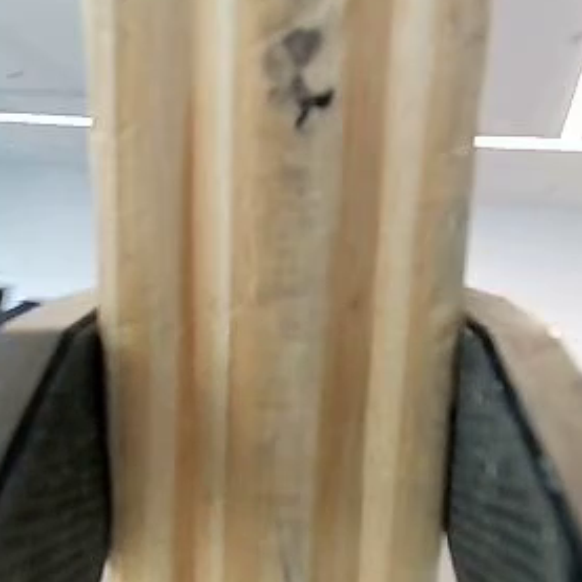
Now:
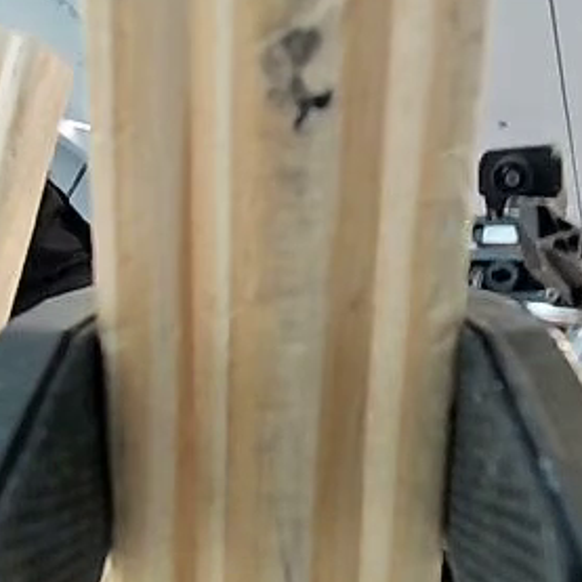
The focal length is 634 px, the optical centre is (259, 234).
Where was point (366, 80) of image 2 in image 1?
moved
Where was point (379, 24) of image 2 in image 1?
moved
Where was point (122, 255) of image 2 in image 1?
moved
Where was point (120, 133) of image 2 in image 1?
moved
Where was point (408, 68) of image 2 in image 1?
moved
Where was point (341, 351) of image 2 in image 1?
moved
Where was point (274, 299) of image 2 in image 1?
moved
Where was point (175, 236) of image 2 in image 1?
moved
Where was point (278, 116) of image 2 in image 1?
moved
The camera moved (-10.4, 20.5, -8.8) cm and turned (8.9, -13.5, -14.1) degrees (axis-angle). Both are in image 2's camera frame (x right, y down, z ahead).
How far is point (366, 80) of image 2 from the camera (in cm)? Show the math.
In image 1: it moved, so can't triangulate
Depth by eye ≈ 6.9 cm
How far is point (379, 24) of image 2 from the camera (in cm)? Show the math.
In image 1: it moved, so can't triangulate
Depth by eye ≈ 6.8 cm
